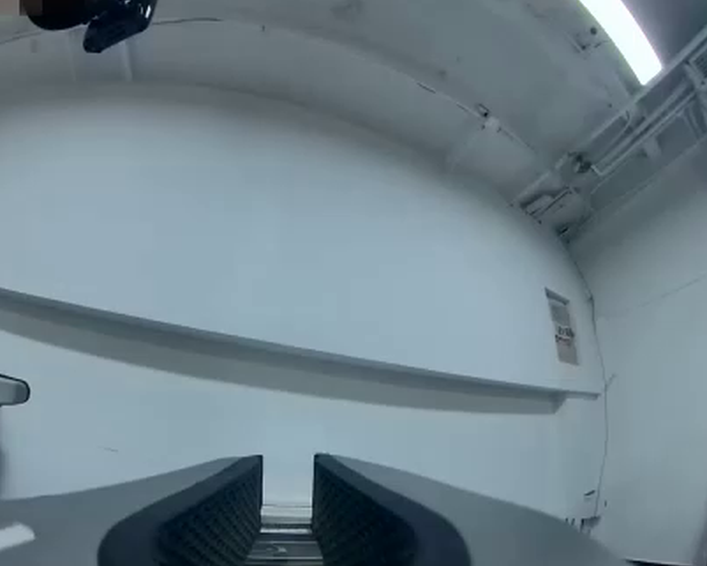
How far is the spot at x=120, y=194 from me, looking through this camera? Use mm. Roughly 908 mm from the viewpoint.
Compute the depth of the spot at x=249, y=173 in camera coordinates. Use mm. Looks like 1220 mm.
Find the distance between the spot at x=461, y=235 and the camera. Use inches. Its depth is about 67.2 in.
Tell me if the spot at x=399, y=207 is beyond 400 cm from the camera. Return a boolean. false
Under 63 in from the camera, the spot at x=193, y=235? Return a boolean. true
